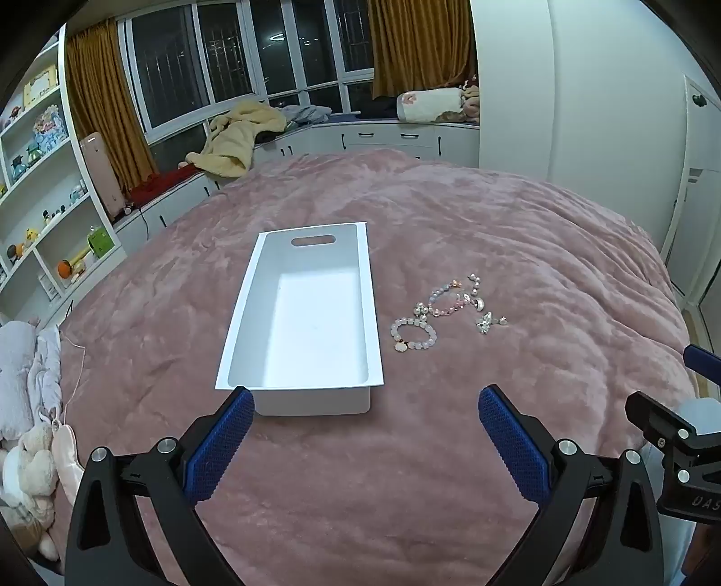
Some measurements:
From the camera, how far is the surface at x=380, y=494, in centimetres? 26.9
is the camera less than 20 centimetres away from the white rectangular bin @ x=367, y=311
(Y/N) N
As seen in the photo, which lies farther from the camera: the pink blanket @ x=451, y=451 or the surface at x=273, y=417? surface at x=273, y=417
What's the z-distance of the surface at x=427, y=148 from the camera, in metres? 1.626
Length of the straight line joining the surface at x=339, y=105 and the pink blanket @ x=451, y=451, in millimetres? 3022
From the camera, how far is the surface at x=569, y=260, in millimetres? 467
